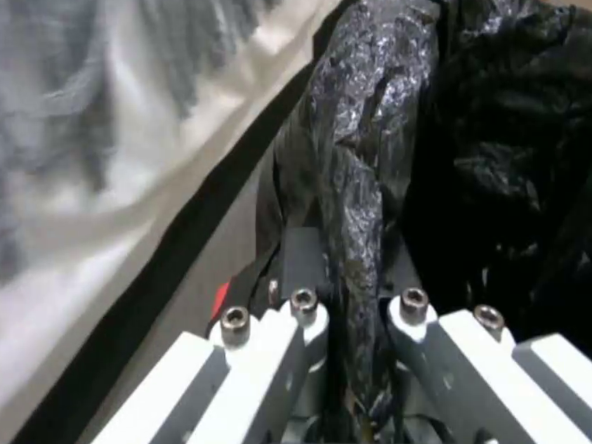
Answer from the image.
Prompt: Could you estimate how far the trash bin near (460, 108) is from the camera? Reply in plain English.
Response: The trash bin near (460, 108) sits 0.165 m from the camera.

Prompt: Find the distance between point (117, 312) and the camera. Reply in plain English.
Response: The distance between the lens and point (117, 312) is 0.323 m.

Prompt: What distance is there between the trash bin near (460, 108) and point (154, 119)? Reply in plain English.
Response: The segment joining the trash bin near (460, 108) and point (154, 119) has a length of 0.204 m.

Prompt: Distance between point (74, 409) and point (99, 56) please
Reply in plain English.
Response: The estimated distance from point (99, 56) to point (74, 409) is 0.229 m.

